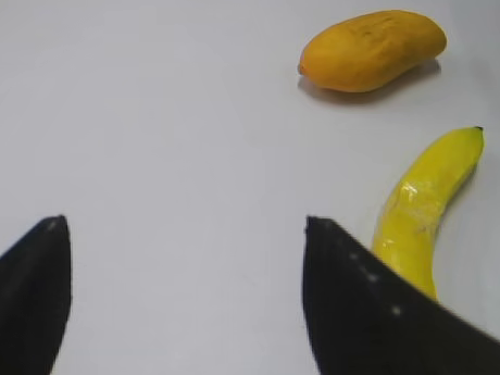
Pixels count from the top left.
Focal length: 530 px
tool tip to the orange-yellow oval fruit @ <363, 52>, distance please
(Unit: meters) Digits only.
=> 0.334
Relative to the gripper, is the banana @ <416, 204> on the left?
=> No
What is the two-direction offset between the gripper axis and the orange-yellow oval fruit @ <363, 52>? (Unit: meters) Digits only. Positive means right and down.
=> 0.139, 0.027
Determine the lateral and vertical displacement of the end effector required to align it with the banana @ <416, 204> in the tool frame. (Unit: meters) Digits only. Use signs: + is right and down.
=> 0.141, 0.092
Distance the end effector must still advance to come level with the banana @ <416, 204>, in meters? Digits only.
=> 0.183
